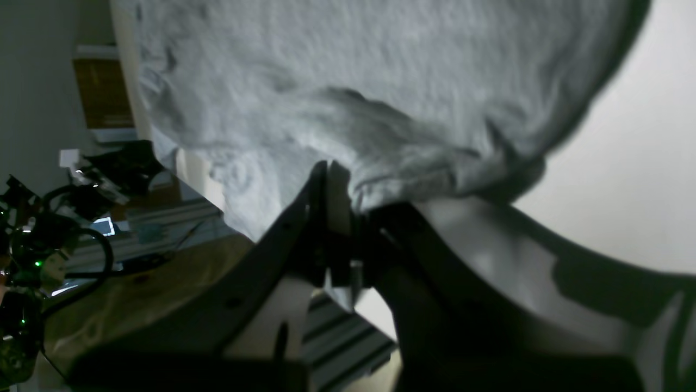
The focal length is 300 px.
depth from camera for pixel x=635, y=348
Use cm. 9.4
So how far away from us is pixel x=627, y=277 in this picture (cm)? 9.3
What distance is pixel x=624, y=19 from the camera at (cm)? 8.2
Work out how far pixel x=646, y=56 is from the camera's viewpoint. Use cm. 8.0
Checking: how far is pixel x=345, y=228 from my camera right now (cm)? 9.6
